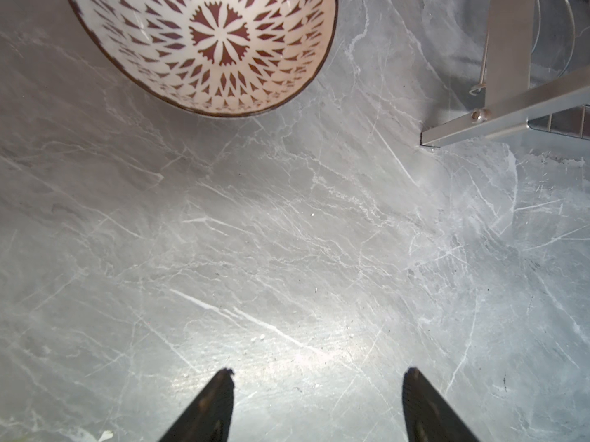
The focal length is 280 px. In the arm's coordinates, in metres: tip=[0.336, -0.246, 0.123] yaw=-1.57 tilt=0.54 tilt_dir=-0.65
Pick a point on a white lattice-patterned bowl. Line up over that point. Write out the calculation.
White lattice-patterned bowl: at (208, 44)
Where the gripper would land: (269, 297)
Error right in the image ≈ -0.036 m
Error up in the image ≈ 0.148 m
Image right, in the arm's axes = (cos(yaw), sin(yaw)) = (cos(-1.57), sin(-1.57)) = (0.001, -1.000)
Image up, in the arm's axes = (-sin(yaw), cos(yaw)) = (1.000, 0.001)
Move = error right · image right + error up · image up = -0.036 · (0.001, -1.000) + 0.148 · (1.000, 0.001) = (0.148, 0.036) m
Target = tip + move = (0.336, -0.246) + (0.148, 0.036) = (0.484, -0.210) m
Distance to move = √(0.148² + 0.036²) = 0.152 m
Lined up to begin with (within 0.02 m)? 0.152 ≥ 0.02, so no
